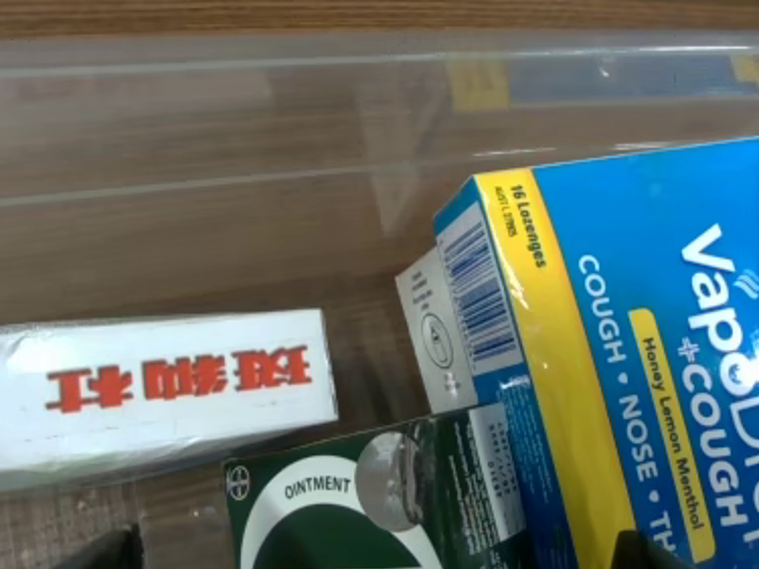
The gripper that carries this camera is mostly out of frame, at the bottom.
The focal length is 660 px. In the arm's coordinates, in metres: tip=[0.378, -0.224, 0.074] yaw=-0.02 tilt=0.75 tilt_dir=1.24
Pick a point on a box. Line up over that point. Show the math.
Box: pixel (377, 515)
Going straight down, the gripper lands at: (340, 552)
Offset right in the image ≈ 0.006 m
Offset up in the image ≈ 0.006 m
Image right, in the arm's axes = (cos(yaw), sin(yaw)) = (cos(-0.02), sin(-0.02)) = (1.000, -0.020)
Image up, in the arm's axes = (-sin(yaw), cos(yaw)) = (0.020, 1.000)
Move = offset right × image right + offset up × image up = 0.006 × (1.000, -0.020) + 0.006 × (0.020, 1.000) = (0.006, 0.006) m
Goal = tip + move = (0.378, -0.224) + (0.006, 0.006) = (0.384, -0.218) m
Distance to move = √(0.006² + 0.006²) = 0.008 m
Lined up before the move (within 0.02 m)? 0.008 < 0.02, so yes
